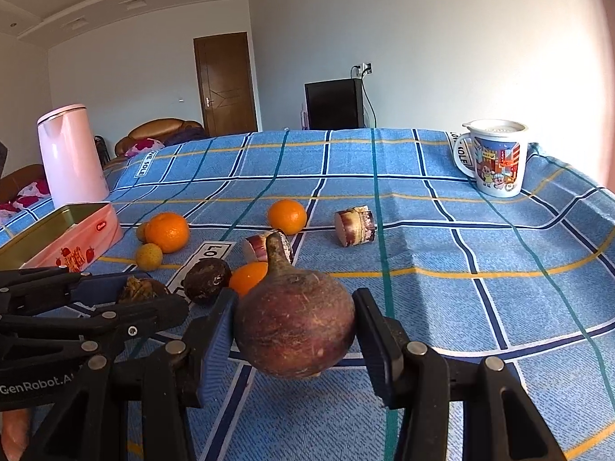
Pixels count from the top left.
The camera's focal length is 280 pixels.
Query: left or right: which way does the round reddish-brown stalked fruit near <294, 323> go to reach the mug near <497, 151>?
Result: right
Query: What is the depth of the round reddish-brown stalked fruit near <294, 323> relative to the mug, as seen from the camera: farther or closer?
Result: closer
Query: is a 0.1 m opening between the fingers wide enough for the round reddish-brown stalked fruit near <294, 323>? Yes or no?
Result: yes
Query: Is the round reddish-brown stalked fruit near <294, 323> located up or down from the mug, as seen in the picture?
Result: down
